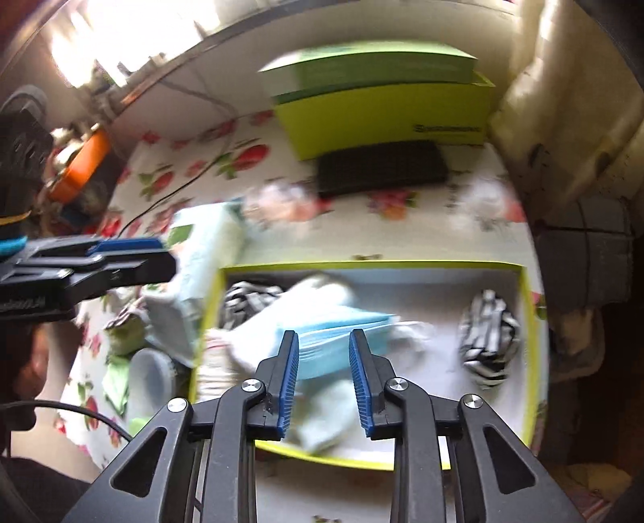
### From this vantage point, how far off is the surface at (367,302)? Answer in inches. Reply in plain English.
The surface at (367,302) is at a depth of 8.2 inches.

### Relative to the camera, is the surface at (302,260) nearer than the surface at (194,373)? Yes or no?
no

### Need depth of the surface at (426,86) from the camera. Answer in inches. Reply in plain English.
The distance from the camera to the surface at (426,86) is 7.9 inches.

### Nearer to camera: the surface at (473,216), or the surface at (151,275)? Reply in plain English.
Looking at the surface at (473,216) and the surface at (151,275), what sits nearer the lens is the surface at (151,275).

